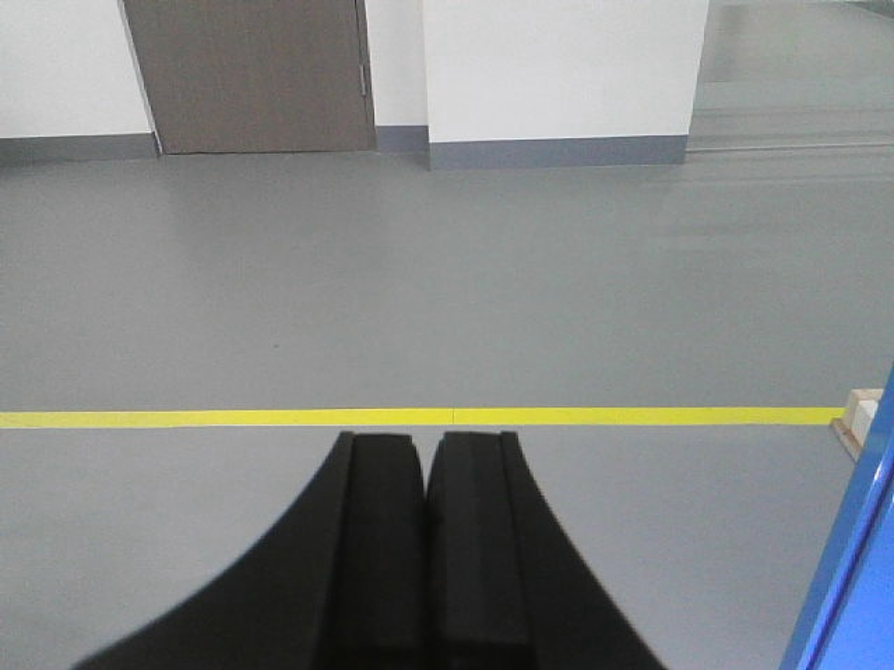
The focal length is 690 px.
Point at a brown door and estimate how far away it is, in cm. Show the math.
Pixel: (253, 78)
Endpoints: (141, 77), (369, 74)
Span in pixels = sqrt((369 - 141)^2 + (77 - 74)^2) = 228 px
Real span ≈ 90.5 cm
Depth = focal length * real span / span in pixels = 690 * 90.5 / 228 = 273.9 cm
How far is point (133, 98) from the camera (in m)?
2.80
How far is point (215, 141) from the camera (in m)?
2.88
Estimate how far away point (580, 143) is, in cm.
254.7
